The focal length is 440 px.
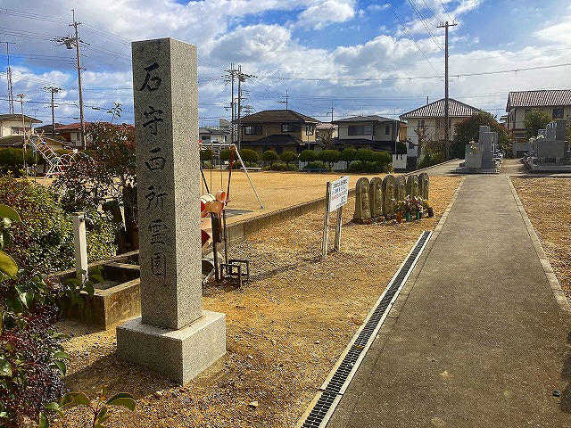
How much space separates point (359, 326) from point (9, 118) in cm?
5852

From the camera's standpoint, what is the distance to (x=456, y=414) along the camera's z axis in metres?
3.52

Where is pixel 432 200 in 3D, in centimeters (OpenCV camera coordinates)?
(532, -50, 1609)

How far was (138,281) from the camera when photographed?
5.67 m

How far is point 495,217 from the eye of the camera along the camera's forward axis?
11.9 m

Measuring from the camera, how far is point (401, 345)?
4.70 metres

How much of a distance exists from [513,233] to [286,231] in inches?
205

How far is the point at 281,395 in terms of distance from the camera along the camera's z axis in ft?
12.5

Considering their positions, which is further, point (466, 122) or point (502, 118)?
point (502, 118)

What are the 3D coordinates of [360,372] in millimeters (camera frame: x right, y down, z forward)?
(707, 1485, 4164)

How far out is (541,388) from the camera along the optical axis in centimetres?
385

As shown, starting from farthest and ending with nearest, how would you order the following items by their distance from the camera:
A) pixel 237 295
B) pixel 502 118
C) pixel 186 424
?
pixel 502 118
pixel 237 295
pixel 186 424

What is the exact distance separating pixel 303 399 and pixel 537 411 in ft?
6.12

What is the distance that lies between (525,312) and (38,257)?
6354 millimetres

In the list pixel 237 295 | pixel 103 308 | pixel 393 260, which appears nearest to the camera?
pixel 103 308

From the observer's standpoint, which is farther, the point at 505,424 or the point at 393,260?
the point at 393,260

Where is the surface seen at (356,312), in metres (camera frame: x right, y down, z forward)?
(0.92, 1.28, 5.74)

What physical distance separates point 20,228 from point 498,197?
1590 centimetres

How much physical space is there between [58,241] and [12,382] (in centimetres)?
494

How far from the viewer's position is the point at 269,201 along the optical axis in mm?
17562

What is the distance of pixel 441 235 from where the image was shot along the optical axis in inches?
393

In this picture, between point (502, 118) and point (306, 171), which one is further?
point (502, 118)

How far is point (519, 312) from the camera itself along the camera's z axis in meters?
5.52
